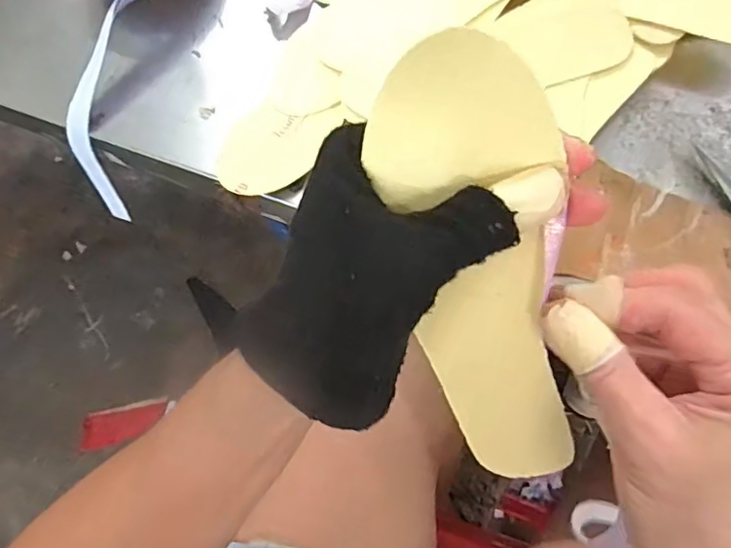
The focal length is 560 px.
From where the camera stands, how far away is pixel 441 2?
1.293 ft

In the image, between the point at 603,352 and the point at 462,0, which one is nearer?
the point at 603,352

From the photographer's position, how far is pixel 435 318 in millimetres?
214

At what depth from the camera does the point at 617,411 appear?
18.6cm

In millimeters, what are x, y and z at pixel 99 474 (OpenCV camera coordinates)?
(-112, 86, 251)

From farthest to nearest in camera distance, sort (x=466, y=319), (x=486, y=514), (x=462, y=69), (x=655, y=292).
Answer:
(x=486, y=514) → (x=466, y=319) → (x=655, y=292) → (x=462, y=69)

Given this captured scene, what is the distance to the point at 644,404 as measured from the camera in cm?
18.4

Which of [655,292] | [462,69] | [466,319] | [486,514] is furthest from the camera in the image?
[486,514]

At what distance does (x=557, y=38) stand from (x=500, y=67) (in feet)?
0.809

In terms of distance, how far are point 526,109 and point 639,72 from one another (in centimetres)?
24.9

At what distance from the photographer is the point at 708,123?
0.361 m

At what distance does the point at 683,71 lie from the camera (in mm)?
372

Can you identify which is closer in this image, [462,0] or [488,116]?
[488,116]

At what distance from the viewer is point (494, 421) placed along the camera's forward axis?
244 mm

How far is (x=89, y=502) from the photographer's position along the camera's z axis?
0.805 feet

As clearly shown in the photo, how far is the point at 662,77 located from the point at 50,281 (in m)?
1.189

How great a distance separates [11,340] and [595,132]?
115.5 cm

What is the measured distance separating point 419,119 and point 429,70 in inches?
0.59

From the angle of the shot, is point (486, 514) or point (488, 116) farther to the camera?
point (486, 514)

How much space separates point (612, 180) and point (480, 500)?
479 millimetres

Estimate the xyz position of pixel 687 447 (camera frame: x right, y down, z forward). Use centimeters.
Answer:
(10.5, 5.6, 17.7)

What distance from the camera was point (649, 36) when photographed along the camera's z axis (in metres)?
0.361

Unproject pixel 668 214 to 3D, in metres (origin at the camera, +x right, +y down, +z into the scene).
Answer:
(0.193, -0.038, 0.343)
